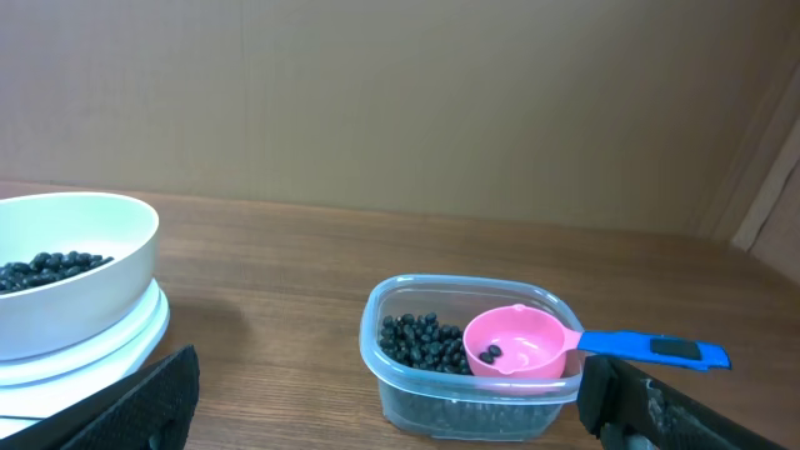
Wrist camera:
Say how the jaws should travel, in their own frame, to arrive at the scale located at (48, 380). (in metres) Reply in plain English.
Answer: Should be 0.237 m left, 0.138 m down and 0.130 m forward.
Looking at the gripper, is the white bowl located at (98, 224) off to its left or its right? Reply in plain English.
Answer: My answer: left.
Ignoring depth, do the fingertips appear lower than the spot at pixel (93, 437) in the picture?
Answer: No.
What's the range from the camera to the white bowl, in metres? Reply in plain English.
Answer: 0.368 m, roughly.
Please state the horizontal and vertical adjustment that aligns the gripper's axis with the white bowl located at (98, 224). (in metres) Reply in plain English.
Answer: Aligning the claw with the white bowl located at (98, 224) in gripper coordinates takes 0.275 m left and 0.082 m down.
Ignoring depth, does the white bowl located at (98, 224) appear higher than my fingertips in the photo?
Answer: Yes.
